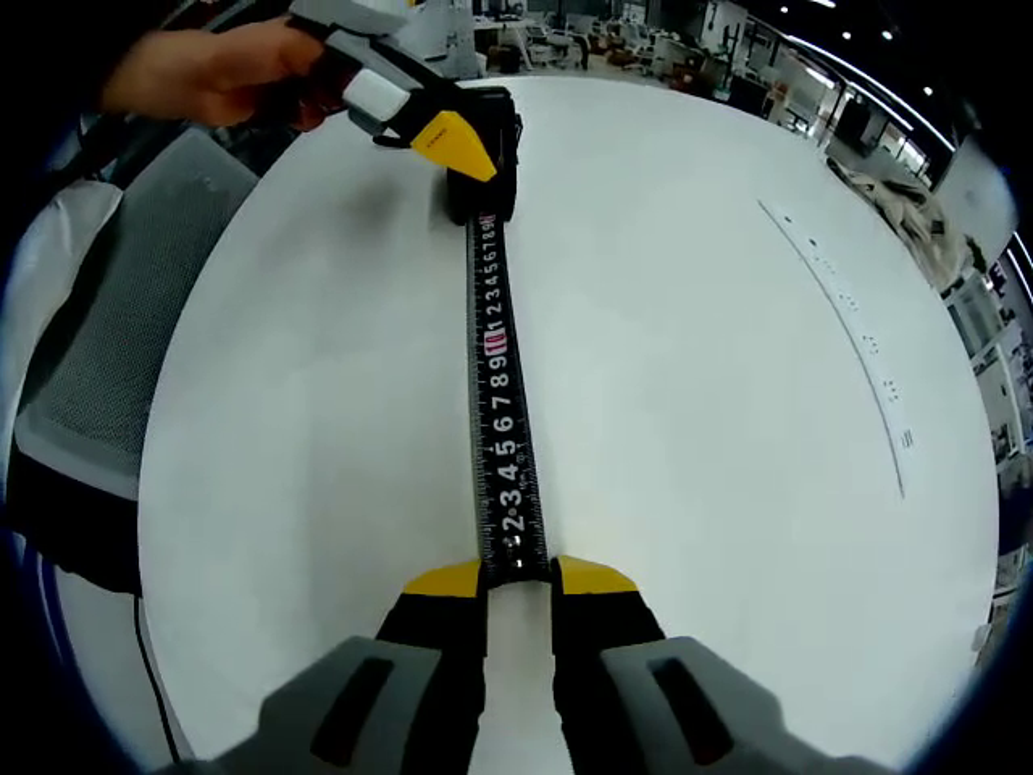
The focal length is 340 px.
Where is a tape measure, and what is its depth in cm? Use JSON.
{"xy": [514, 556], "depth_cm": 11.3}
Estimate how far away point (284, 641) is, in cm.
10.5
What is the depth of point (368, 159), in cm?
26.6
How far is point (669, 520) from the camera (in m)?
0.132
